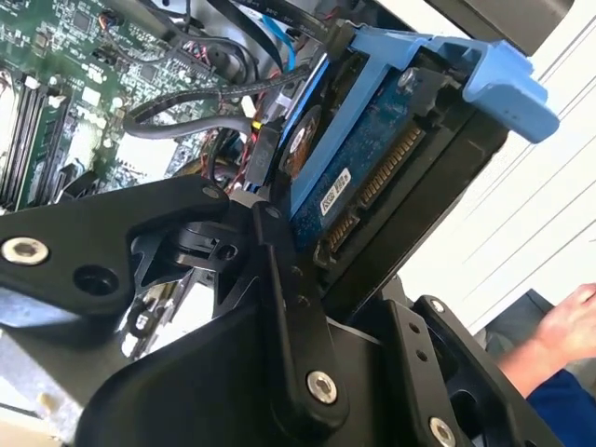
In terms of distance from the camera, by what margin does the disk near (372, 177) exceed pixel (62, 373)? Reply in plain English.
=> 0.040 m farther.
Straight-line distance, the disk near (372, 177) to pixel (167, 101)? Reply in plain English.
=> Approximately 0.117 m.
Give the depth of pixel (167, 101) relative to the camera. Reply in plain English.
=> Close to 0.171 m.
Which object lies further away from the lens, pixel (253, 89) or pixel (92, 219)? Reply in plain English.
=> Pixel (253, 89) sits farther back.
How far do you reckon pixel (62, 373) is from pixel (335, 345)? Reply in plain English.
=> Estimated: 0.055 m.
Range to pixel (335, 345)? Reply in plain English.
=> Close to 0.087 m.
In this photo, does pixel (45, 208) lie less than 0.2 m from the point the shot was taken from?
=> Yes.
Quick one: depth of pixel (88, 224)? Reply in plain English.
=> Estimated at 0.075 m.
